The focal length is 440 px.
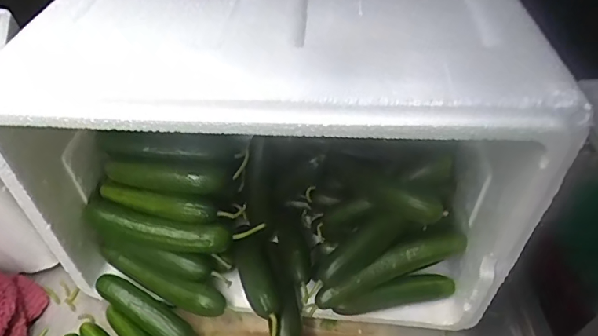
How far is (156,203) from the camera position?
17.91 inches

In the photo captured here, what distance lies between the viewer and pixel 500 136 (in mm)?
286

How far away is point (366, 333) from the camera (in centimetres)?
48.5

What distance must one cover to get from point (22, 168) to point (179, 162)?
143 millimetres

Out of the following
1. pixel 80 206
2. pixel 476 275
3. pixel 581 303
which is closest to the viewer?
pixel 476 275

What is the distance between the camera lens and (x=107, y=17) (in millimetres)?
396

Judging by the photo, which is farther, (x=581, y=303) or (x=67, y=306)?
(x=581, y=303)

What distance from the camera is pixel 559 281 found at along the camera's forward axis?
1.099 metres

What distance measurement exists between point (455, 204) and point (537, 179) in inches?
5.74

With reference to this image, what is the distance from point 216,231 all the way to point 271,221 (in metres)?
0.088

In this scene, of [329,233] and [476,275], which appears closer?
[476,275]

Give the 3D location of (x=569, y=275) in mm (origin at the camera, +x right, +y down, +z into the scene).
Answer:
(635, 252, 1089)

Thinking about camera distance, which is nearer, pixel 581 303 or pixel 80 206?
pixel 80 206

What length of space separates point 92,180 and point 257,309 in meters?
0.226

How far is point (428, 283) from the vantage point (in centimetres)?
46.5

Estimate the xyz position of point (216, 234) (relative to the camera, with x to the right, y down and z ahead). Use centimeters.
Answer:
(-8.5, 6.8, 45.0)

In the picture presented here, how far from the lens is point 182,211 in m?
0.452

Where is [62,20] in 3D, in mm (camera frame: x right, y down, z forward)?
(-215, -133, 388)

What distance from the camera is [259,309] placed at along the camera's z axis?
1.416ft

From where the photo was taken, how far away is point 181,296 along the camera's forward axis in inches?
18.14

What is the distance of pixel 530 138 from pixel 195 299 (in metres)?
0.342

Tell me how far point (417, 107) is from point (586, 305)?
105.7 cm

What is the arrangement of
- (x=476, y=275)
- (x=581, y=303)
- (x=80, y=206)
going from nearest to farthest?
(x=476, y=275) → (x=80, y=206) → (x=581, y=303)
